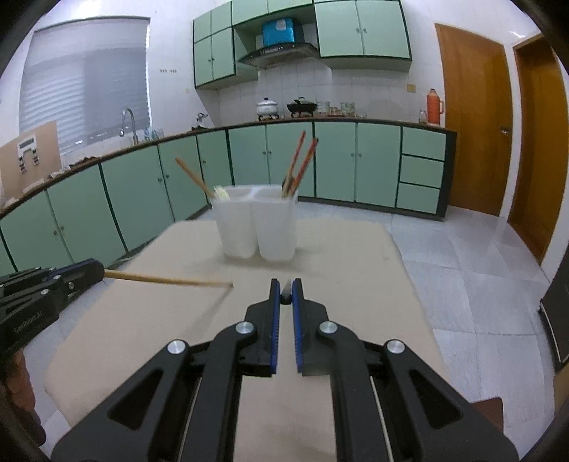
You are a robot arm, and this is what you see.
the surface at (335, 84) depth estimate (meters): 1.848
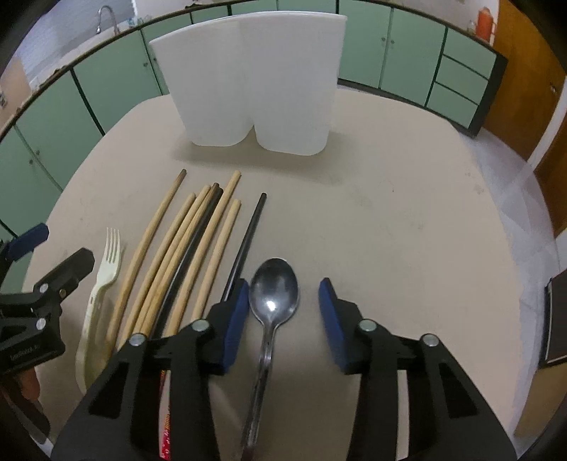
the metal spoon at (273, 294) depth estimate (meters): 0.116
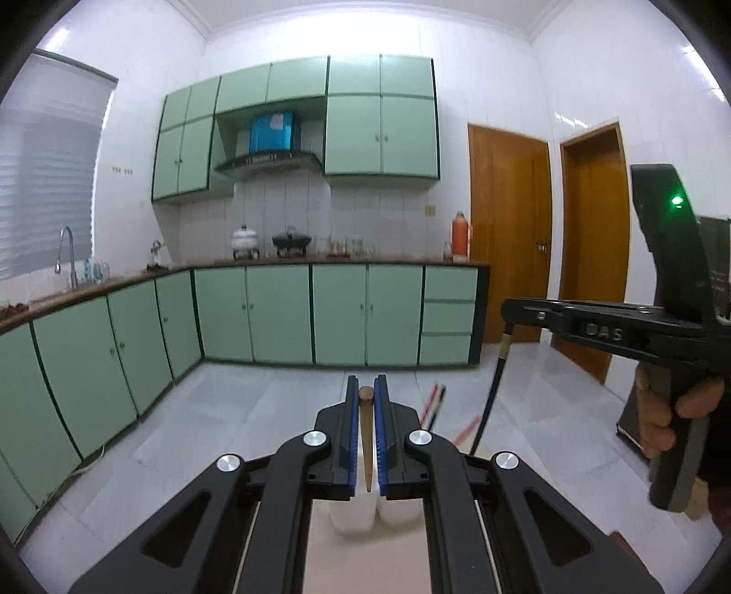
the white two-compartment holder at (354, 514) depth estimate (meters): 0.317
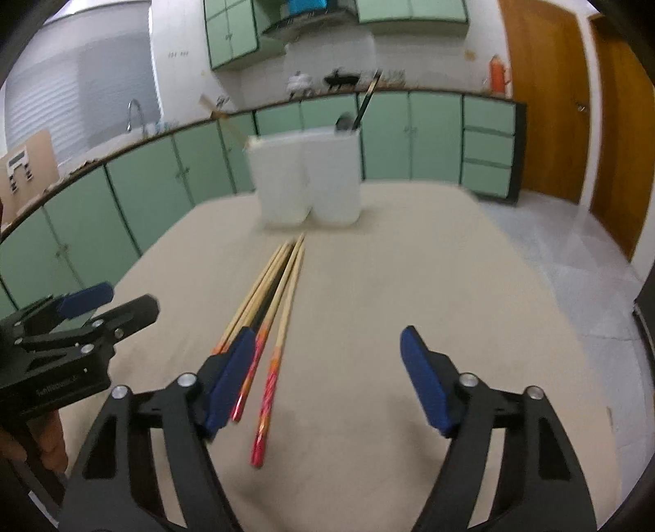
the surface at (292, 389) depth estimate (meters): 0.154
